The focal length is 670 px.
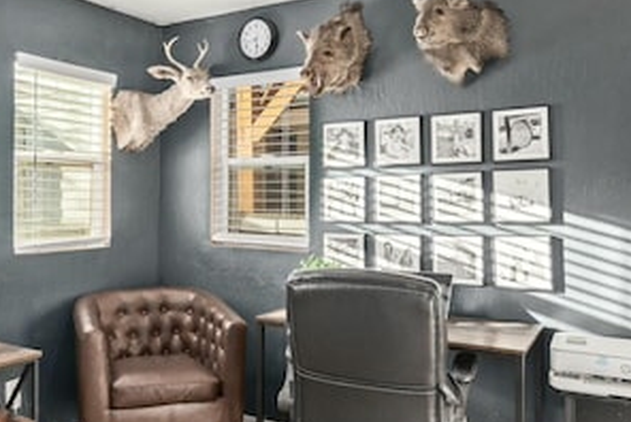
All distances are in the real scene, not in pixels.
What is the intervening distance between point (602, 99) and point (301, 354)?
1673 mm

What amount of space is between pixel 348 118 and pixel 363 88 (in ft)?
0.56

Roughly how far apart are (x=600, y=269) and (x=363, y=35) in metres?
1.54

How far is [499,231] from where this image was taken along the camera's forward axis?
3199mm

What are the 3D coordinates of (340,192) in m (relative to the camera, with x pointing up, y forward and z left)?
(0.10, 3.58, -0.11)

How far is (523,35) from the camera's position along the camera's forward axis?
3.14 metres

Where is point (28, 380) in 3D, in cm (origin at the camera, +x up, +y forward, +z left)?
(-83, 314, 141)

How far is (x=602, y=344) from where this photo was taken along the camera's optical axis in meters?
2.79

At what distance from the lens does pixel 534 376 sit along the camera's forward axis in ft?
10.1

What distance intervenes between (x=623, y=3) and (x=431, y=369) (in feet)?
5.72

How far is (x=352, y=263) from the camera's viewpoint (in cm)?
355

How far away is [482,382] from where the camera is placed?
3278mm

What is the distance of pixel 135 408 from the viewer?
306 cm

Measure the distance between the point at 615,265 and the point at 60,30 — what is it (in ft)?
9.36

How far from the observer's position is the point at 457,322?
10.3 ft

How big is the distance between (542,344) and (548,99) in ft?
3.54

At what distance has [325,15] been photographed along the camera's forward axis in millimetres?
3593

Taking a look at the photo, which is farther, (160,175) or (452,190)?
(160,175)

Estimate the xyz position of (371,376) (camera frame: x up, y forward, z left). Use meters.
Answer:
(-0.59, 2.48, -0.19)

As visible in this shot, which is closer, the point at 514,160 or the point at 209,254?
the point at 514,160

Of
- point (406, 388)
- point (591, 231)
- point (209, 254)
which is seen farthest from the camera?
point (209, 254)

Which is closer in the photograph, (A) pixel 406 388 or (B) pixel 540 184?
(A) pixel 406 388

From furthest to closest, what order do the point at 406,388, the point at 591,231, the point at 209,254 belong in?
the point at 209,254 → the point at 591,231 → the point at 406,388
